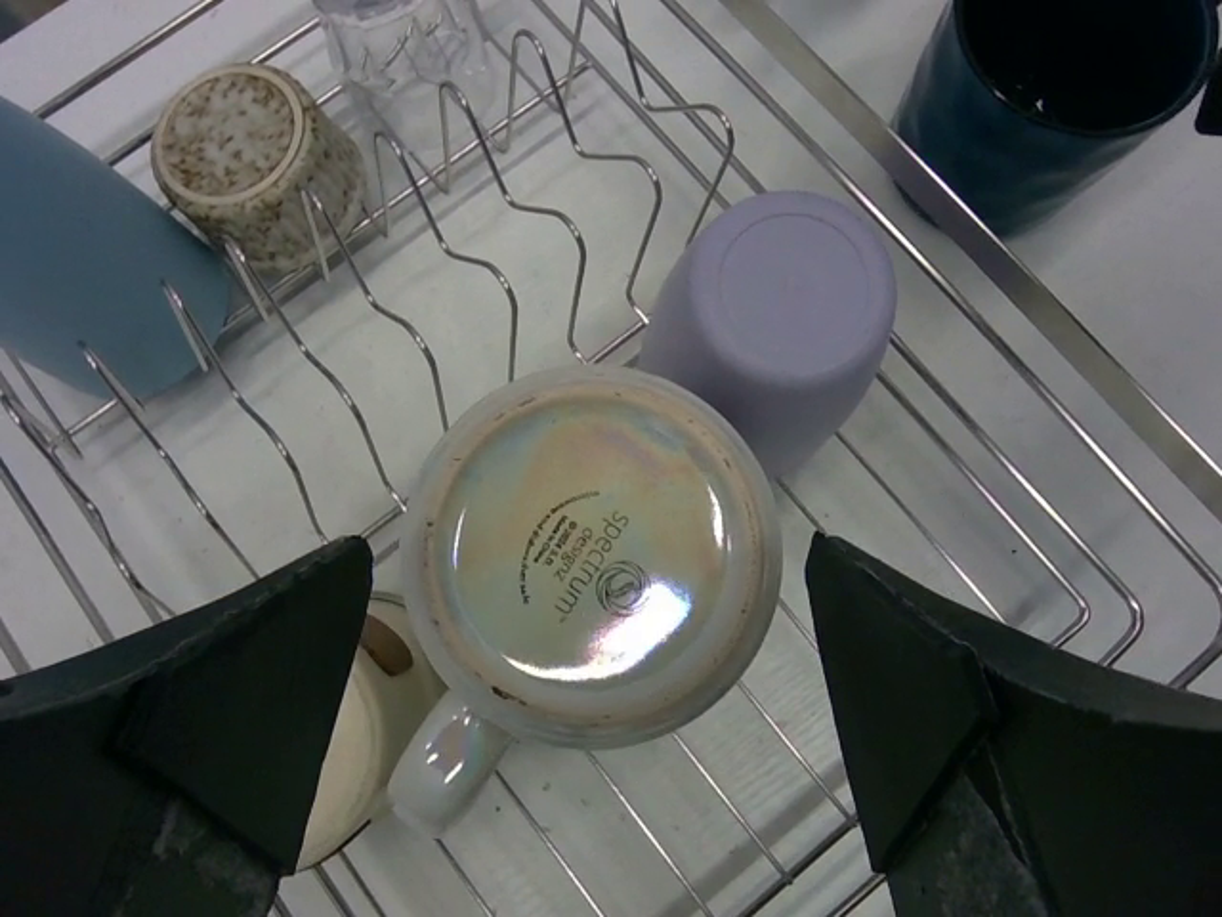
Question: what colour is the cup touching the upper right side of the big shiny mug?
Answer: it's a soft lavender purple.

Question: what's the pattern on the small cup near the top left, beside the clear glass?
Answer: brown speckles on beige

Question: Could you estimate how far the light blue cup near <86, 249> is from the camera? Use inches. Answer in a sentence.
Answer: It's roughly 9.2 inches from the lens.

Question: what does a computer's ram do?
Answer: it temporarily holds the data and programs the computer is using right now.

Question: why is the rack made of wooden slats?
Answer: it isn't, it's made of metal wire

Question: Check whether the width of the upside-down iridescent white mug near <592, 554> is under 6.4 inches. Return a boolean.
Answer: true

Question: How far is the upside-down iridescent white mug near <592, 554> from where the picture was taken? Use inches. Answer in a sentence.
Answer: Its depth is about 6.5 inches.

